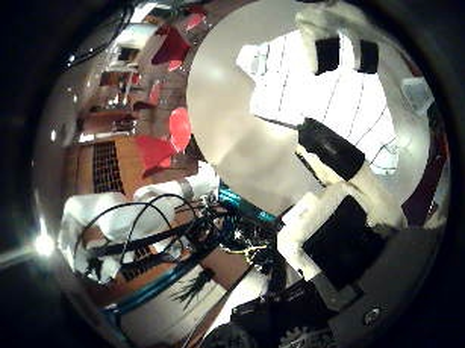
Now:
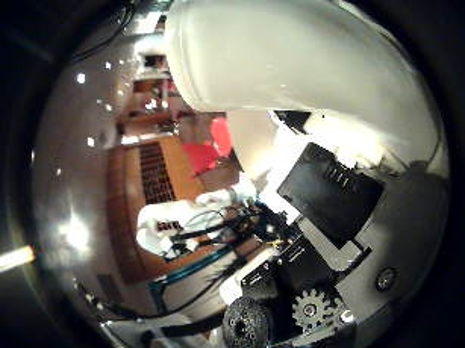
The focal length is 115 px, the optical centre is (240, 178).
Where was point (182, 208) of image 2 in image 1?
[103, 203]
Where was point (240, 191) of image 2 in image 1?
[196, 183]
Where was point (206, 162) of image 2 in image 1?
[160, 160]
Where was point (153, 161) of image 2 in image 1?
[107, 163]
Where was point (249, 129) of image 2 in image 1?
[213, 97]
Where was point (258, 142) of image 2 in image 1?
[223, 111]
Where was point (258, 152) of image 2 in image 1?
[223, 123]
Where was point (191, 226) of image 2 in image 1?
[119, 233]
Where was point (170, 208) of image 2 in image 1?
[91, 201]
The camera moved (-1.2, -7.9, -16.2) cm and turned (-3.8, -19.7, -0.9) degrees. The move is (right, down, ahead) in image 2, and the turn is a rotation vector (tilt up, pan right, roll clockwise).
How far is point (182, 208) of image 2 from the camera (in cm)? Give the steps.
Match in image 1: (103, 203)
Lens distortion: too large to triangulate
Depth ≈ 41.3 cm
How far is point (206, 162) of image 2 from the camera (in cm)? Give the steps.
Match in image 1: (160, 160)
Lens distortion: too large to triangulate
Depth ≈ 126.2 cm
